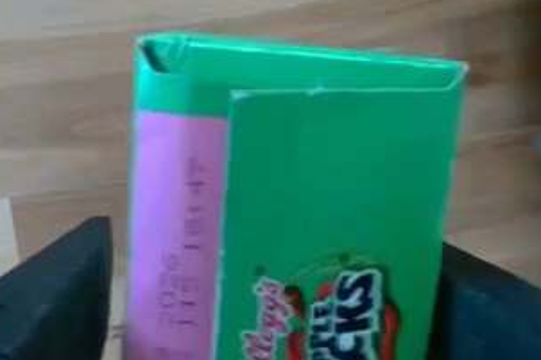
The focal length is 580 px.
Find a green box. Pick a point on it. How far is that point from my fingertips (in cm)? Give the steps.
Where the fingertips would meet: at (251, 239), depth ≈ 10.9 cm
Green box: at (330, 264), depth ≈ 6.9 cm
Ahead = object depth - fingertip depth = 6.9 - 10.9 = -4.0 cm
Right of the fingertips ≈ 0.6 cm
Down from the fingertips ≈ -0.4 cm
Distance = √(ahead² + right² + down²) = √((-4.0)² + 0.6² + (-0.4)²) = 4.1 cm
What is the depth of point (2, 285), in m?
0.074
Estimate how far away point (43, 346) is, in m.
0.066
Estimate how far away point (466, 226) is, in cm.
19.4
